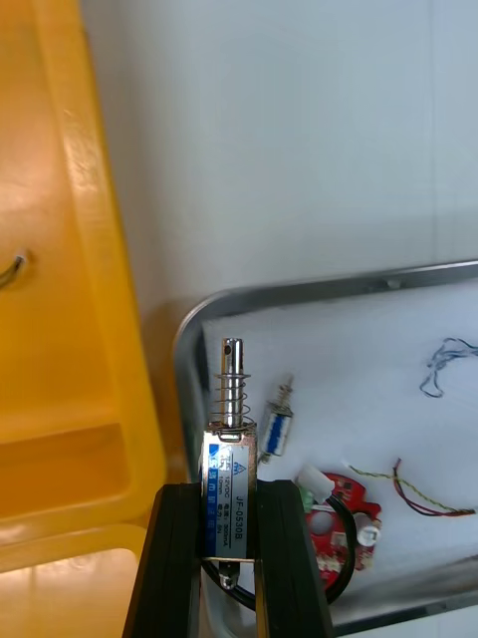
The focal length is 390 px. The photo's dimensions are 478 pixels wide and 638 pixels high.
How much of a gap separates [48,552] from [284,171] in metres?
0.24

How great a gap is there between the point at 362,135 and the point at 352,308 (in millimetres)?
106

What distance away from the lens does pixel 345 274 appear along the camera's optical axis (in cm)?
25.1

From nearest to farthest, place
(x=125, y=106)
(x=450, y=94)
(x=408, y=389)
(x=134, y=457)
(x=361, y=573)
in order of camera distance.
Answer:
1. (x=134, y=457)
2. (x=125, y=106)
3. (x=450, y=94)
4. (x=408, y=389)
5. (x=361, y=573)

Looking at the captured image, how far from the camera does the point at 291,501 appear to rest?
93 millimetres

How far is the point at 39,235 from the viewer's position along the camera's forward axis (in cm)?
21.8

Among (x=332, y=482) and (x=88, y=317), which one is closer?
(x=88, y=317)

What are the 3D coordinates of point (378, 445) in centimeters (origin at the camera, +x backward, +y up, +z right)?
(-27.7, -9.7, 10.6)

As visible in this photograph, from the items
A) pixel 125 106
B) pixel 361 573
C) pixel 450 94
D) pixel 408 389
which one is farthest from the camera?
pixel 361 573

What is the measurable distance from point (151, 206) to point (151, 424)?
12.1 centimetres

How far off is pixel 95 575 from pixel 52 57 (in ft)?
1.01

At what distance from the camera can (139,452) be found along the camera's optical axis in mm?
184

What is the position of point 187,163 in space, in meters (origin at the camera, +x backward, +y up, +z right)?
(-0.223, 0.083, -0.024)

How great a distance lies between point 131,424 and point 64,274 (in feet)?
0.32

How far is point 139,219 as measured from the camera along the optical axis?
22.6cm

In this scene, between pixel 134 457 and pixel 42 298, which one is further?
pixel 42 298

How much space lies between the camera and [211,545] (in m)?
0.09

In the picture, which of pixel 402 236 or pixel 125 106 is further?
pixel 402 236

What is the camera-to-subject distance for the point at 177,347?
21.2cm

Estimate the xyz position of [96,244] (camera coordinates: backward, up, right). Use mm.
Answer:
(-161, 27, -55)

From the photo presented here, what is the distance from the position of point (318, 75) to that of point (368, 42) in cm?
3.6

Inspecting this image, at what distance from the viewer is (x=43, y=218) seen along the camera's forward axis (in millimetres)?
217

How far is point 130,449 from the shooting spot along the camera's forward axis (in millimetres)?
183
